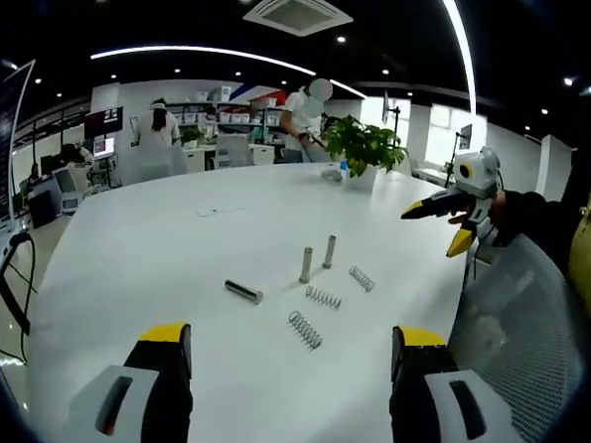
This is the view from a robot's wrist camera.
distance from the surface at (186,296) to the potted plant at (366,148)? Approx. 81.6 centimeters
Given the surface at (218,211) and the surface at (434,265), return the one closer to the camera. The surface at (434,265)
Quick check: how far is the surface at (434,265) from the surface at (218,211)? Approx. 56.0 centimeters
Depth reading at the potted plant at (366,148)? Approx. 80.3 centimeters
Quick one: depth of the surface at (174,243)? Approx. 37.6 centimeters
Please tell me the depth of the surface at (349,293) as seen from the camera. Approx. 29.8 centimeters
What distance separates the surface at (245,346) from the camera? Approx. 20.0 centimeters
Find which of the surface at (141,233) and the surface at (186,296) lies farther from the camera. The surface at (141,233)
